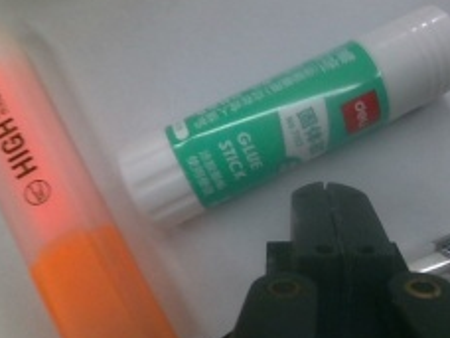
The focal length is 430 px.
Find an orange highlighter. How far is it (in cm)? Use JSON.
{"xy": [105, 313], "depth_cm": 10.7}
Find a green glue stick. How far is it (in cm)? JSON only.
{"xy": [295, 117], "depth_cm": 10.8}
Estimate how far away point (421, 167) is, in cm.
12.9
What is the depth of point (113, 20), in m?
0.146
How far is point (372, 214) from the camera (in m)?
0.087
